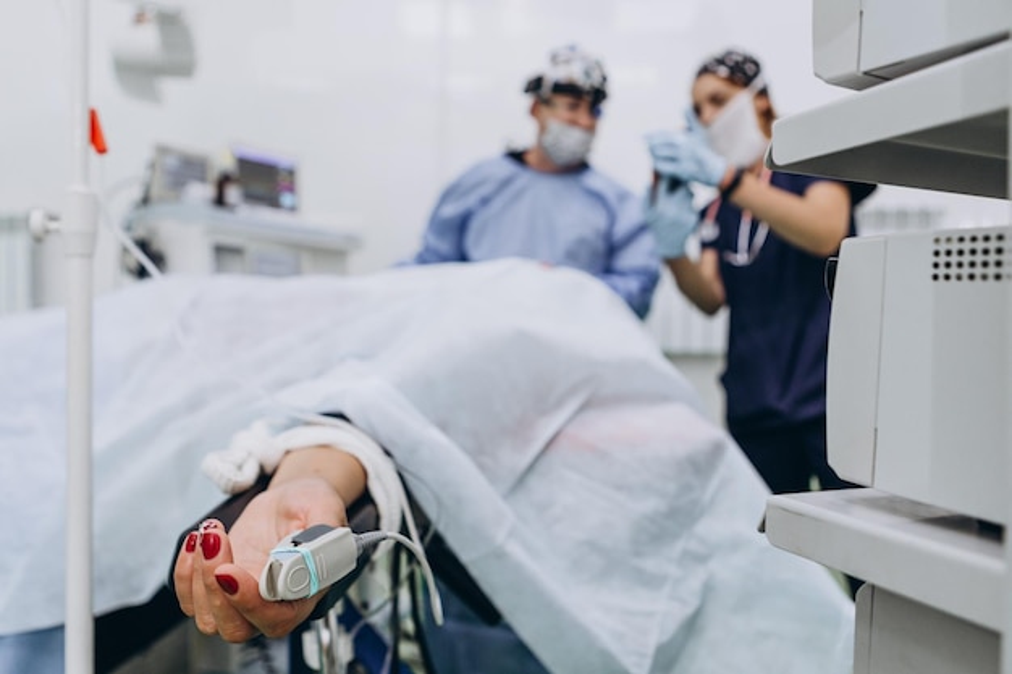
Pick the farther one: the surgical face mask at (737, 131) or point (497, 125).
The more distant is point (497, 125).

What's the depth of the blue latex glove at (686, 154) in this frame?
It's about 236 cm away.

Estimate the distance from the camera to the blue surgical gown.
274 cm, roughly.

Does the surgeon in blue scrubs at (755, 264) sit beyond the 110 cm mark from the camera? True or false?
true

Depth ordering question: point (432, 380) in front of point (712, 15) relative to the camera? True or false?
true

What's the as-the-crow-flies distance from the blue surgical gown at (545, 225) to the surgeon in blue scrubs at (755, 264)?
Roughly 50 cm.

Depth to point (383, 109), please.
Its depth is about 355 cm.

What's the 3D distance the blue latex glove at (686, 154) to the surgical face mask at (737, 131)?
It comes to 25 cm.

